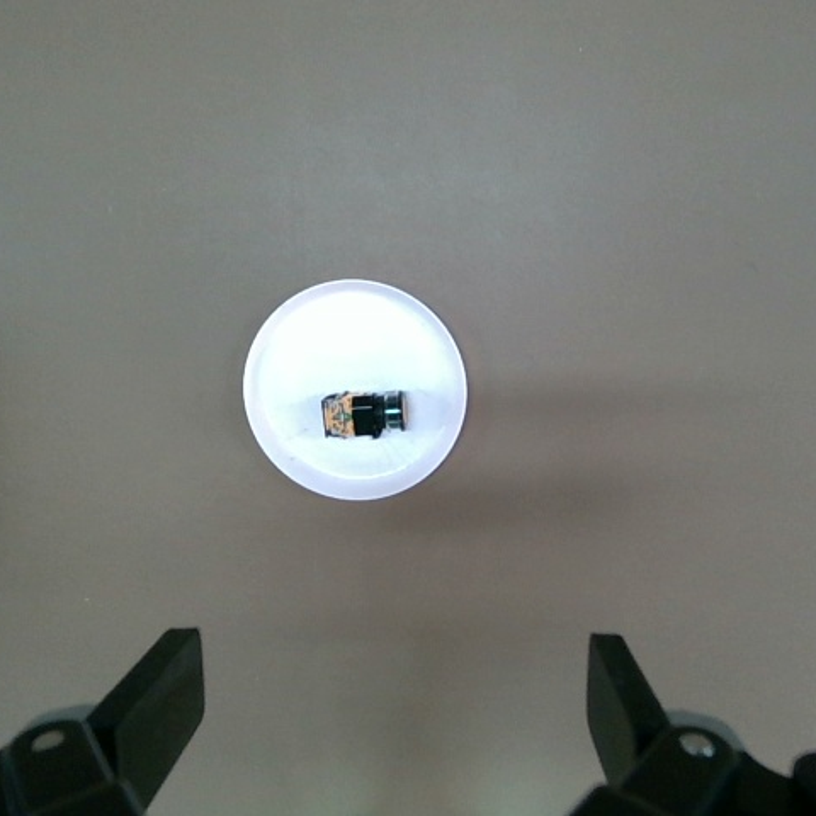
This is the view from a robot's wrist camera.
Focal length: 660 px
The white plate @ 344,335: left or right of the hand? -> left
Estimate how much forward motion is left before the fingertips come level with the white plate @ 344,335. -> around 403 millimetres
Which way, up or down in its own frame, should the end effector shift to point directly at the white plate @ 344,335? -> up
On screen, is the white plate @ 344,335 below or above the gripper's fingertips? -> above
